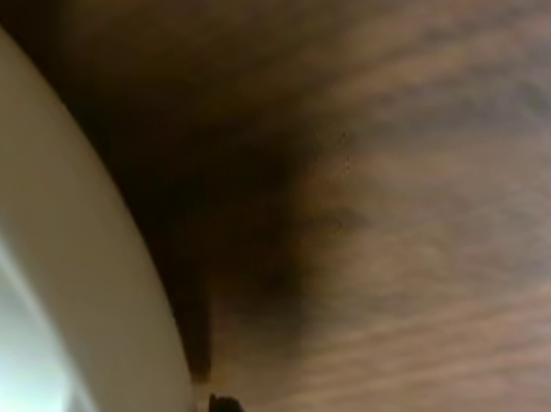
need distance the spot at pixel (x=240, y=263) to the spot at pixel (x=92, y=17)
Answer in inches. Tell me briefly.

The distance from the spot at pixel (x=240, y=263) to the spot at pixel (x=92, y=17) is 1.8 inches.

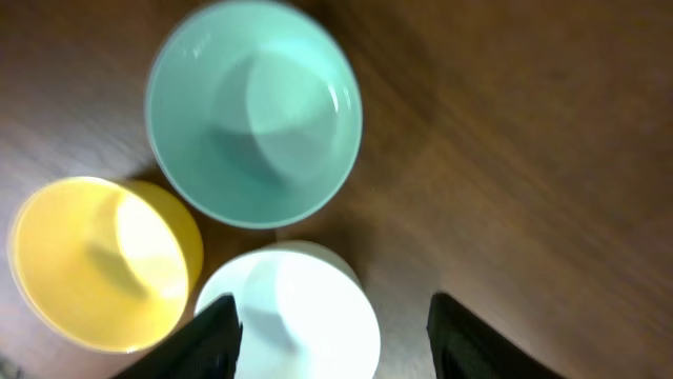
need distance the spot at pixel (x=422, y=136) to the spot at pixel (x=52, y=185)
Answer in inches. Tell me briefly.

The distance from the spot at pixel (x=422, y=136) to the spot at pixel (x=52, y=185) is 9.1 inches.

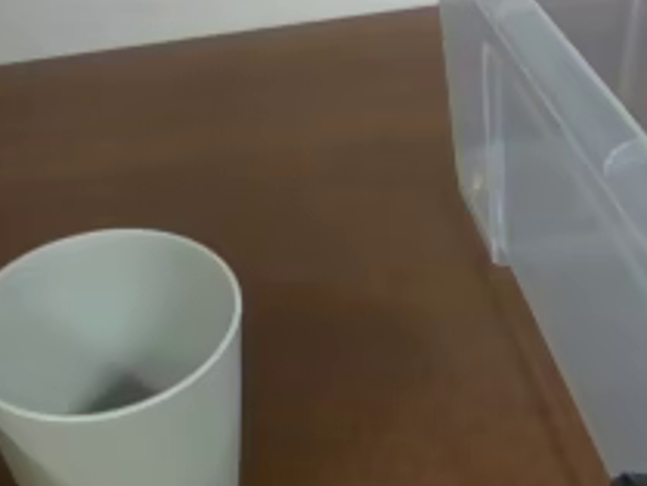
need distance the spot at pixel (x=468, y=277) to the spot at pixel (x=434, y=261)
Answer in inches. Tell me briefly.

The distance from the spot at pixel (x=468, y=277) to the spot at pixel (x=434, y=261) is 0.6 inches.

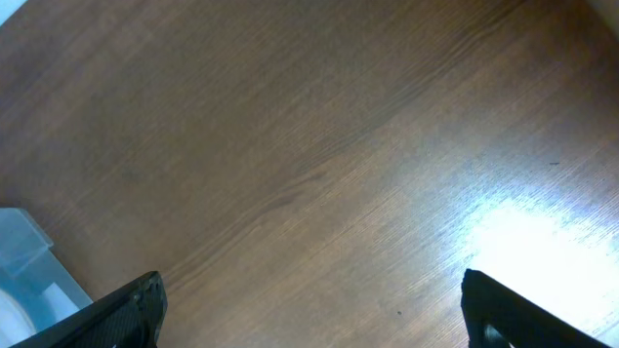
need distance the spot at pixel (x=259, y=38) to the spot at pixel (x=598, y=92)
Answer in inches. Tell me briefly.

The distance from the spot at pixel (x=259, y=38) to the spot at pixel (x=598, y=92) is 16.5 inches.

